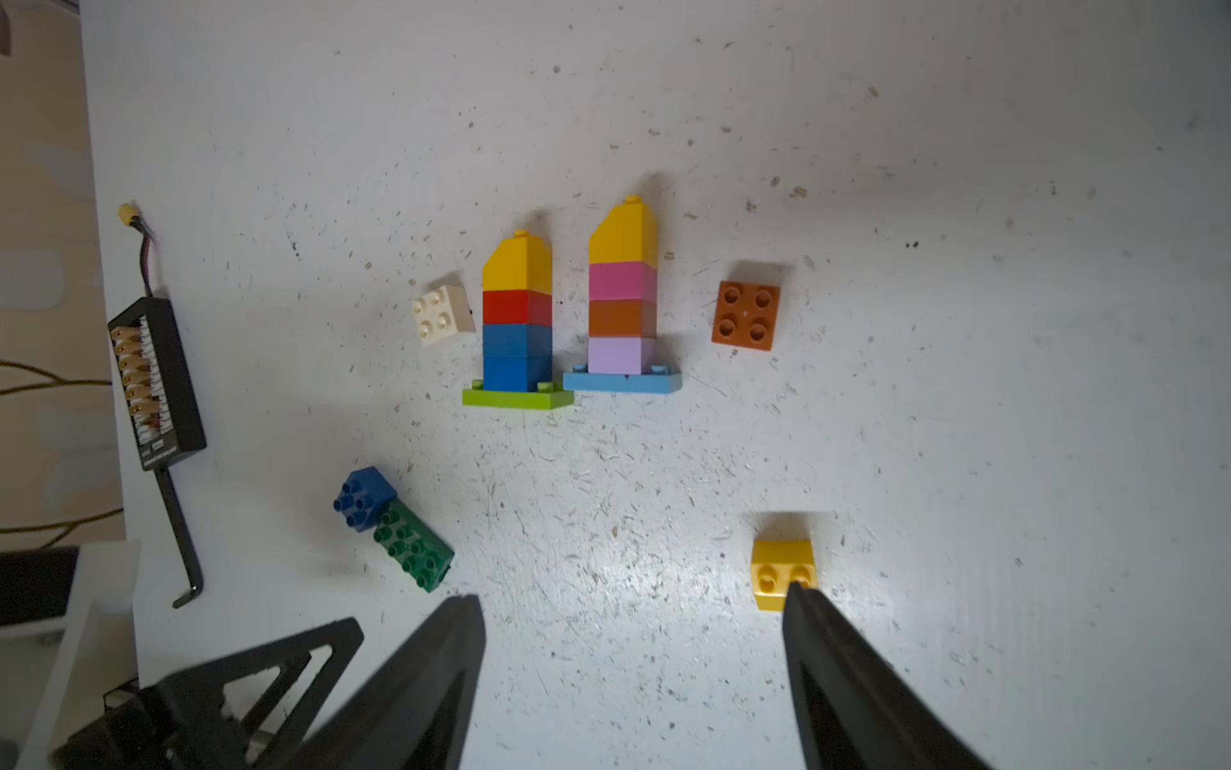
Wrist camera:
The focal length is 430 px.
Which way in the image would the white brick seen at 442,314 need to slide to cover the brown square, right or left?
A) right B) left
Answer: A
In image pixels, stepping by dx = x of the white brick seen at 442,314 minus x of the brown square moves you which way, right or left?
A) left B) right
Answer: A
